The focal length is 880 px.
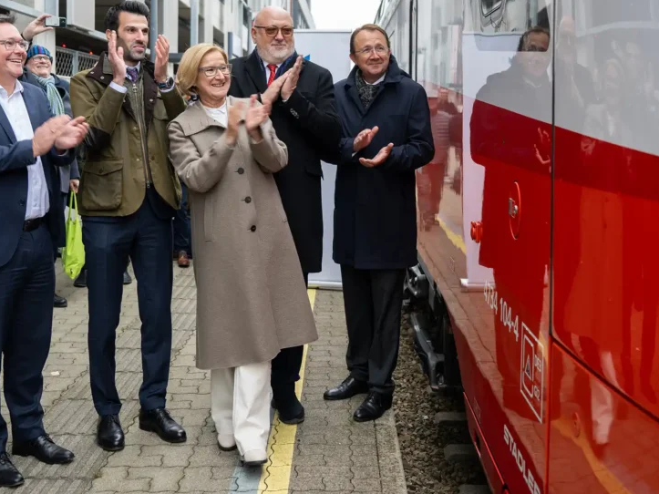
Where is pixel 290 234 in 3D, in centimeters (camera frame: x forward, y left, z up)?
(395, 17, 5)

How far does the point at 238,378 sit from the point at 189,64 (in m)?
1.36

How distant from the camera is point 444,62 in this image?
4.37m

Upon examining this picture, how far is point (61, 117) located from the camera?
3521 millimetres

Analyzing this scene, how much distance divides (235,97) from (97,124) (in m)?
0.61

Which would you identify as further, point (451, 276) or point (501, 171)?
point (451, 276)

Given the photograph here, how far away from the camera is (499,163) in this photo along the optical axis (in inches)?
108

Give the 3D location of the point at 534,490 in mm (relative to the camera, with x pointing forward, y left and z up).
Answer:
(2336, -548, -652)

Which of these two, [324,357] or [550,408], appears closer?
[550,408]

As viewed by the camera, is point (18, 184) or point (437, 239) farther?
point (437, 239)

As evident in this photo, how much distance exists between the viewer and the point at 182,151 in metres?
3.79

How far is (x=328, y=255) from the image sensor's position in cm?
795

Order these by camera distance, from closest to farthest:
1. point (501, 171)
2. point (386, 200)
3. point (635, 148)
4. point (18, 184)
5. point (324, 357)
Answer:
point (635, 148) → point (501, 171) → point (18, 184) → point (386, 200) → point (324, 357)

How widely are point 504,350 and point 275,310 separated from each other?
4.79 feet

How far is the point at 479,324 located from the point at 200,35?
3126 cm

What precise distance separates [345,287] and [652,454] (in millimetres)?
2962

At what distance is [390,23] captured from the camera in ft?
28.9

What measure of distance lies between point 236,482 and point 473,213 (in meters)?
1.54

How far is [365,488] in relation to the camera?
146 inches

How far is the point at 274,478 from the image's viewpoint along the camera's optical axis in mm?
3779

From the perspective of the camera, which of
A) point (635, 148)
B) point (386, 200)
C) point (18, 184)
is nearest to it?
point (635, 148)

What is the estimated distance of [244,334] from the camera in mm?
3787

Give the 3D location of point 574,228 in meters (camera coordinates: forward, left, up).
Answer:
(1.99, -0.56, 0.04)
